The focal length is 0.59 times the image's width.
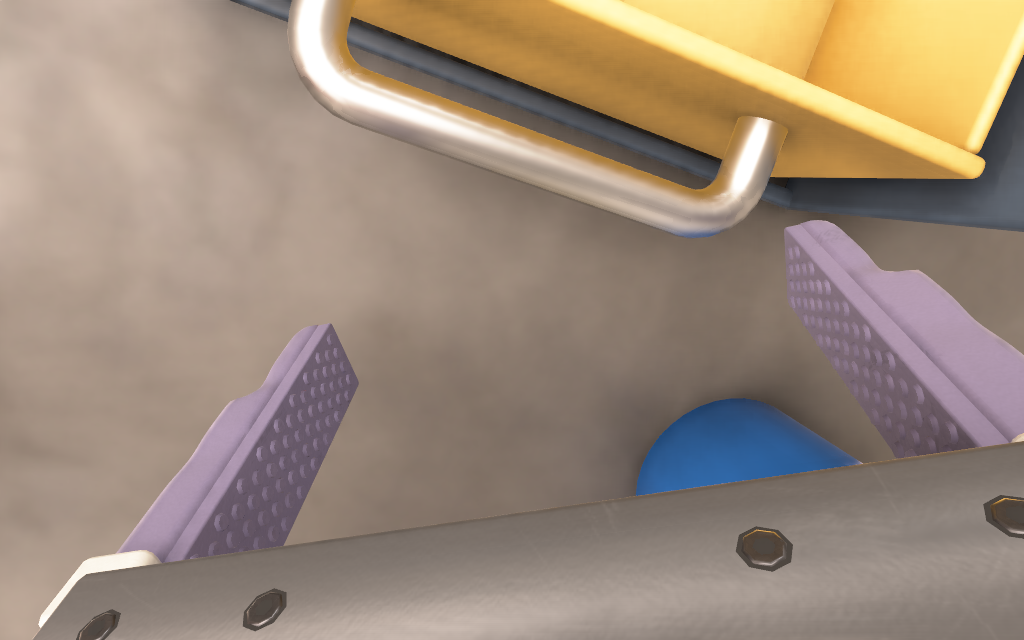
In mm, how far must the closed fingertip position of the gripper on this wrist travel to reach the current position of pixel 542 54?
64

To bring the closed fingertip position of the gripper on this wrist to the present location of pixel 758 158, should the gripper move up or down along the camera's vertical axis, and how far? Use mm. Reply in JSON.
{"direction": "up", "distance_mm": 36}

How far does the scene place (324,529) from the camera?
0.226 meters

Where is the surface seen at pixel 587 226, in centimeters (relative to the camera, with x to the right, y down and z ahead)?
(2.7, -3.3, 21.6)

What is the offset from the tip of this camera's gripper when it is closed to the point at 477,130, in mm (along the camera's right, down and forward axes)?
(-17, -39, -19)

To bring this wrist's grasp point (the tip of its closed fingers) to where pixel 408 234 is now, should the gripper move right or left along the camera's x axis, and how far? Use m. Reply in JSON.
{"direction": "left", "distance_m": 0.045}

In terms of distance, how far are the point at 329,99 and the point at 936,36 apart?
0.149m

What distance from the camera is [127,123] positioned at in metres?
0.185

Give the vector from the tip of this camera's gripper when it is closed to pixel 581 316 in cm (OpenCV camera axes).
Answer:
(1.5, 0.1, 7.1)

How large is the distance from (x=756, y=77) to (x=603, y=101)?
0.066m

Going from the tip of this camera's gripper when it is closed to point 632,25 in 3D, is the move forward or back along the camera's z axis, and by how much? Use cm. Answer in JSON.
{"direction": "back", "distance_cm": 3.6}

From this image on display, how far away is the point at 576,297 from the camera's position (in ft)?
0.725

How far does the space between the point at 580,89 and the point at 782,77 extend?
0.217ft

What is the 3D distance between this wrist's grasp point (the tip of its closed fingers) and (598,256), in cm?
7.3

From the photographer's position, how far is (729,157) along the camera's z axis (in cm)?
14.9

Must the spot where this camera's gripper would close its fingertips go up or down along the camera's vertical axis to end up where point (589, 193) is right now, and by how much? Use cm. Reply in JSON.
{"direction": "up", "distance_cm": 2.7}

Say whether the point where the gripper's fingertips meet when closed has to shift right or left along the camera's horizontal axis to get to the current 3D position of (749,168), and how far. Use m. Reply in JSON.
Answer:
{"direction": "right", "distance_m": 0.047}

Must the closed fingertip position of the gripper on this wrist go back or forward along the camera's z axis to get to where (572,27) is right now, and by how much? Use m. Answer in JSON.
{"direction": "back", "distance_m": 0.028}

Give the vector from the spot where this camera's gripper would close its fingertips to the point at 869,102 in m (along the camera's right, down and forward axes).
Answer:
(0.090, -0.059, 0.018)

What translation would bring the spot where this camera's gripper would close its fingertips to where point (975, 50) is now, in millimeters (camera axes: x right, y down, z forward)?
(97, -60, -11)
